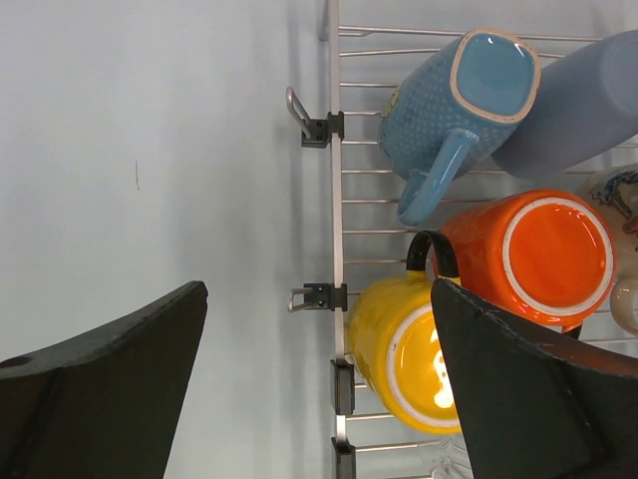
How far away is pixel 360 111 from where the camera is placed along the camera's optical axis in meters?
0.35

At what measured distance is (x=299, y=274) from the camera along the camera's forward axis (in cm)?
33.5

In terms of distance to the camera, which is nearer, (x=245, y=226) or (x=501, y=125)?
(x=501, y=125)

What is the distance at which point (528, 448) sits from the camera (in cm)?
8.0

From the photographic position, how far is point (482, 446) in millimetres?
103

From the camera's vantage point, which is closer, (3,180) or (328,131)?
(328,131)

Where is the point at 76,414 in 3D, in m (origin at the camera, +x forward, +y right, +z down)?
(0.072, -0.046, 0.032)

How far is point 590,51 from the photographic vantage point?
22.6 centimetres

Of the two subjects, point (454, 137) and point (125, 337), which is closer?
point (125, 337)

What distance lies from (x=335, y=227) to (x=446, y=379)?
0.12m

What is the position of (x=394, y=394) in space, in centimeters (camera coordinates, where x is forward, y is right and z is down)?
(20.6, 3.8, 8.1)

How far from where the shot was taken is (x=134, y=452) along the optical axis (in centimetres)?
9.4

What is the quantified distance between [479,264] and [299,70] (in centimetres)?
23.3

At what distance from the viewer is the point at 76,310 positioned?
0.31m

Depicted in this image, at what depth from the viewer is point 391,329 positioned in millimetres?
212

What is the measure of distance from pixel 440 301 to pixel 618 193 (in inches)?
8.86

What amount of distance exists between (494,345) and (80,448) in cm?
9.3

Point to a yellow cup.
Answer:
(394,349)
